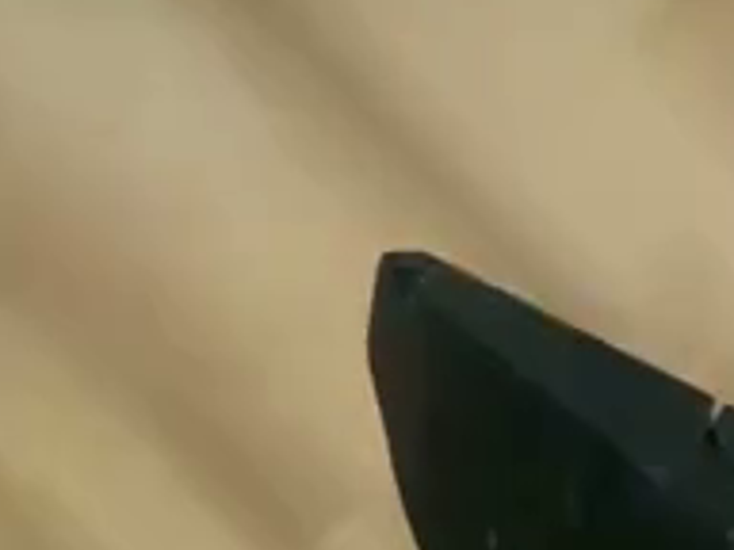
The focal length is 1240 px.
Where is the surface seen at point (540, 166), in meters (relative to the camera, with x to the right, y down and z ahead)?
(0.036, -0.024, 0.284)

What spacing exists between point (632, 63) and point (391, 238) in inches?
2.48

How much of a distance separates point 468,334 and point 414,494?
0.018 m

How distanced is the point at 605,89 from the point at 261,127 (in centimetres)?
7.3

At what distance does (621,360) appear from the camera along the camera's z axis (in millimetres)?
89

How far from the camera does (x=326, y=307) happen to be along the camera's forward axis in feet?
0.959

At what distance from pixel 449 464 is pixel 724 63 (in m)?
0.204

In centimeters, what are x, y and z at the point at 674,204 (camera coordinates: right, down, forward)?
(6.4, -1.6, 29.0)

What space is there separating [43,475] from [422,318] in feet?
0.746

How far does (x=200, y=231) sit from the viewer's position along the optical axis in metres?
0.282

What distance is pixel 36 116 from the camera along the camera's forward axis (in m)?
0.268

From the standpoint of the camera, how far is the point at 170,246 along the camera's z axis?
11.13 inches

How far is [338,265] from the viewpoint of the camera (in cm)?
28.9

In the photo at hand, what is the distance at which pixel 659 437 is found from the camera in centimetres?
7.7

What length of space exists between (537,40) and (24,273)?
0.125 m

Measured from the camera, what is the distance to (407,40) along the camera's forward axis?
270 millimetres

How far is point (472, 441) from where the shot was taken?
0.092 meters

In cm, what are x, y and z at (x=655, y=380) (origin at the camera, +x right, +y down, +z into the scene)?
(1.8, 0.6, 8.6)
